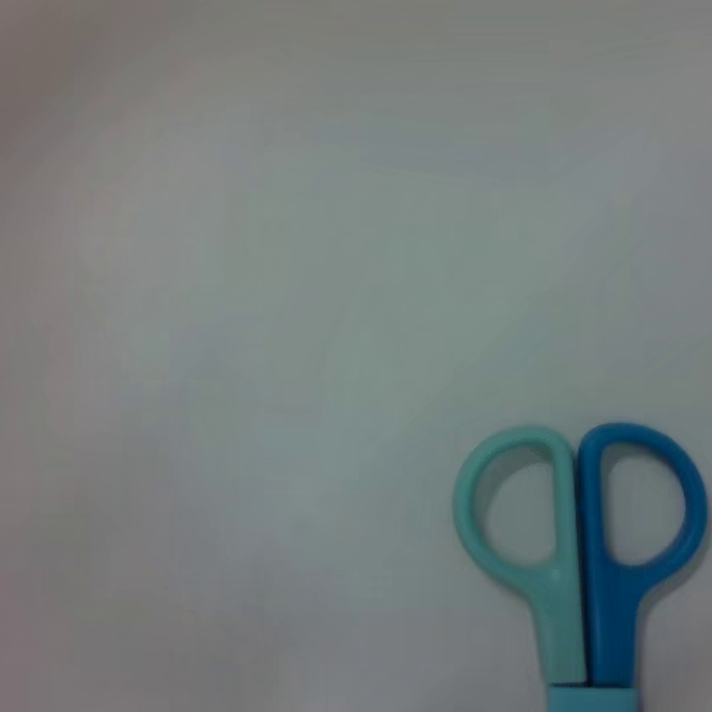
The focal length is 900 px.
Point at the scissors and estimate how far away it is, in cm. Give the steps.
Location: (585, 597)
Edge pixels: (481, 567), (683, 567)
Span in pixels = 683 - 481 = 202 px
Real span ~ 4.2 cm
Depth = focal length * real span / span in pixels = 900 * 4.2 / 202 = 18.7 cm
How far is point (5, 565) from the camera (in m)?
0.218
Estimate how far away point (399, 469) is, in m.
0.210
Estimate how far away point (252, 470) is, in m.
0.214
